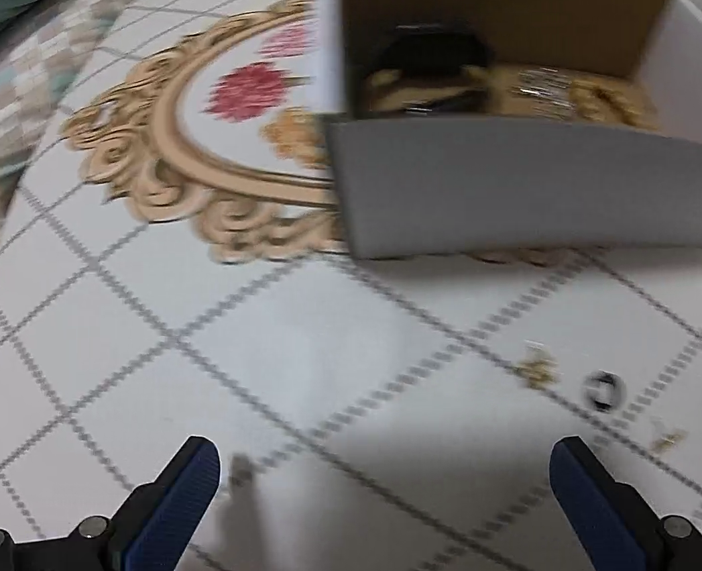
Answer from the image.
**depth of the point at (228,147)
(in cm) Number only.**
17.9

**Find the depth of the point at (247,163). (in cm) Number only.**
17.4

**the depth at the point at (519,196) in cm? Number only.**
11.4

